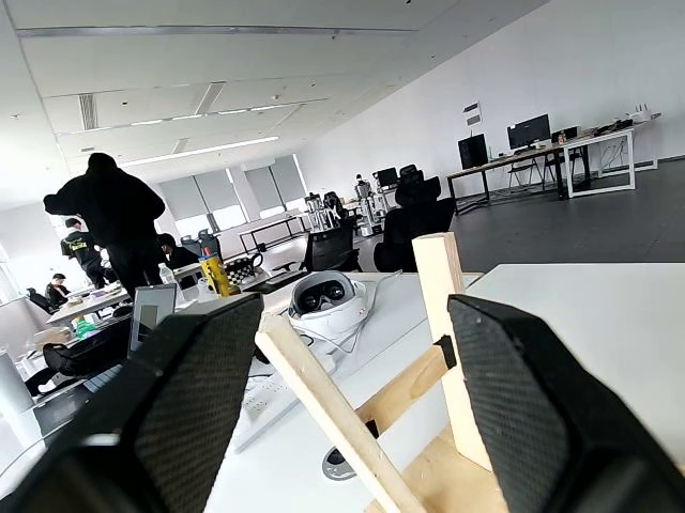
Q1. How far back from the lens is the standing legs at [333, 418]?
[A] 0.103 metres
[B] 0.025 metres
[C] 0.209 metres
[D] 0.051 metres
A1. C

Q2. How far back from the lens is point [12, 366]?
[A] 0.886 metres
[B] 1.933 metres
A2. A

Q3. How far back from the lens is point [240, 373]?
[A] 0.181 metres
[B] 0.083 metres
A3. B

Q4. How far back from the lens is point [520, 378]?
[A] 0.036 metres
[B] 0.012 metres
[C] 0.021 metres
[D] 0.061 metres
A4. D

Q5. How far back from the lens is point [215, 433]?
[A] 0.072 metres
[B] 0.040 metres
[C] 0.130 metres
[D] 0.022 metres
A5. A

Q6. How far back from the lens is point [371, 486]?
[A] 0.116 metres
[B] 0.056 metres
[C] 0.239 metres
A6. C

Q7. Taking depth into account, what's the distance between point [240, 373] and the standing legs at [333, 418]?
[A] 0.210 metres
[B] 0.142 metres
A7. B

